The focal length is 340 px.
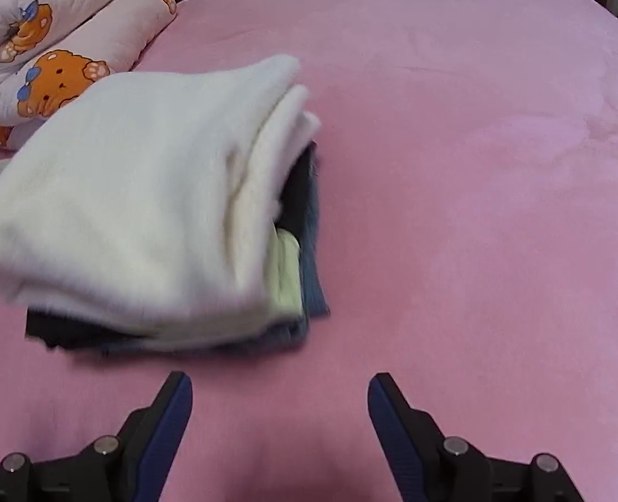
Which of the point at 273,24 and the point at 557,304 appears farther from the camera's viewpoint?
the point at 273,24

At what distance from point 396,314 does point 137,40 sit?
0.99 m

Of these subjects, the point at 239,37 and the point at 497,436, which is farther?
the point at 239,37

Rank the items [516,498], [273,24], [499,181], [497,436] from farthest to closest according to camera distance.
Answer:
[273,24]
[499,181]
[497,436]
[516,498]

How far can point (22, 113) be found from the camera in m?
0.58

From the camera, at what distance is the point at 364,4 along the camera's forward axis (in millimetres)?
517

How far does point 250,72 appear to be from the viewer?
27.4cm

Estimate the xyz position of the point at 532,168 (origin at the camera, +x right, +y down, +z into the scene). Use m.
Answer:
(0.195, -0.077, 0.243)

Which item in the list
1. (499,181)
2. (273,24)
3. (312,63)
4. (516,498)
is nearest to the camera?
(516,498)

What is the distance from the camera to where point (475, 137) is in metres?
0.28

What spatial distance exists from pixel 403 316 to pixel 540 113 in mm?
277

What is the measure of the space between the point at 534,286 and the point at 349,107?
257 mm

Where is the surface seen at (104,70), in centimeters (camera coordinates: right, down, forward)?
(-48.4, -46.4, 63.5)

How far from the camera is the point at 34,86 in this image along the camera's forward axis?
21.32 inches

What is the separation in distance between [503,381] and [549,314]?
0.06 metres

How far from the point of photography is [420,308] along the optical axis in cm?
21.4

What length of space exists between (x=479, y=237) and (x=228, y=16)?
31.57 inches

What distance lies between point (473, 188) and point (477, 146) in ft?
0.19

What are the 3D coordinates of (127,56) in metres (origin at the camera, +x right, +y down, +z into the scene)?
(-0.473, -0.547, 0.716)

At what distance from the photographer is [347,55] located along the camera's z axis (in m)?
0.41

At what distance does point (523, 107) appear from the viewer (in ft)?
0.95

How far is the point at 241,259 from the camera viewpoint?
18.7 cm

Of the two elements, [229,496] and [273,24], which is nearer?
[229,496]
